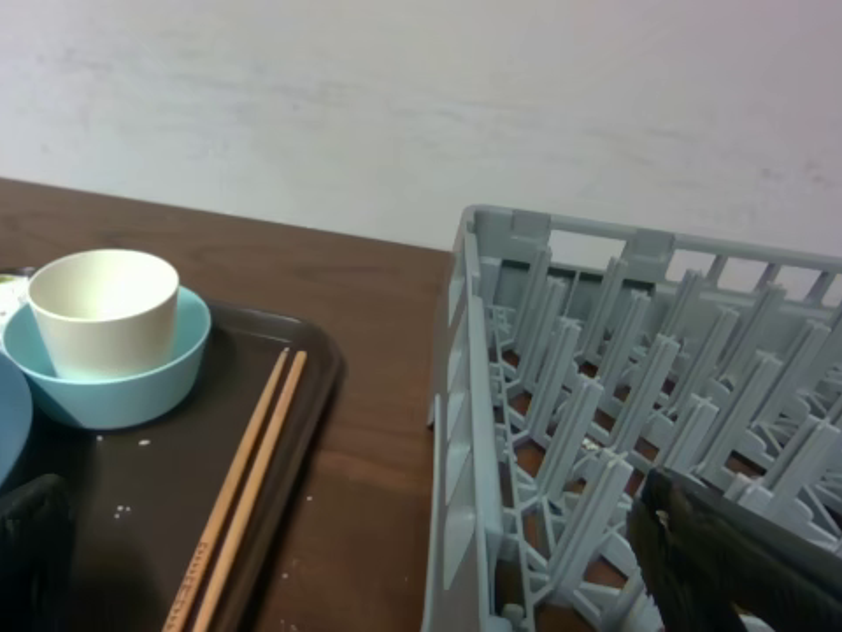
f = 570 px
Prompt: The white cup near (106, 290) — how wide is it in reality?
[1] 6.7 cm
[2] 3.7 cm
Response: [1] 6.7 cm

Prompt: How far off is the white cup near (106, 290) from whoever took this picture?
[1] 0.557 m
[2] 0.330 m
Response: [2] 0.330 m

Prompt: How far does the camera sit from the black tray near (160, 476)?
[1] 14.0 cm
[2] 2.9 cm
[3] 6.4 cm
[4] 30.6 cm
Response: [4] 30.6 cm

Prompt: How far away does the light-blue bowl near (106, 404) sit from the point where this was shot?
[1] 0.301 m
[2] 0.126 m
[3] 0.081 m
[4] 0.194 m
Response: [1] 0.301 m

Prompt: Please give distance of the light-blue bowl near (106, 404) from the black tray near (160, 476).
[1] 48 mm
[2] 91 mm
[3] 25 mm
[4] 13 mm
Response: [1] 48 mm

